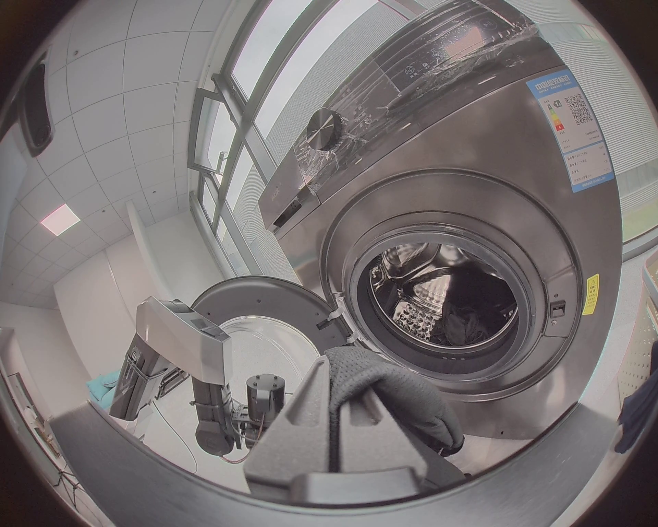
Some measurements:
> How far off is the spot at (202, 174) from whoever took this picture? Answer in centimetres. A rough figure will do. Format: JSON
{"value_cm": 241}
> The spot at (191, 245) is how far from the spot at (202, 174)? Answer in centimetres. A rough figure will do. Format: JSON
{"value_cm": 153}
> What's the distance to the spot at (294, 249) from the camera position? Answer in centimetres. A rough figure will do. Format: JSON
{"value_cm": 41}
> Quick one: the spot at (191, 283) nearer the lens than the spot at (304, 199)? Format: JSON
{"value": false}
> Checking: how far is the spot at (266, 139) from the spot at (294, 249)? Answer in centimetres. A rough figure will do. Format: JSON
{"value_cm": 149}
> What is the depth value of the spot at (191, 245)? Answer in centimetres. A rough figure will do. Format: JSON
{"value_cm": 313}
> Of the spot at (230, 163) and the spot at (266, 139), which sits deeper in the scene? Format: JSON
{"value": "spot at (230, 163)"}
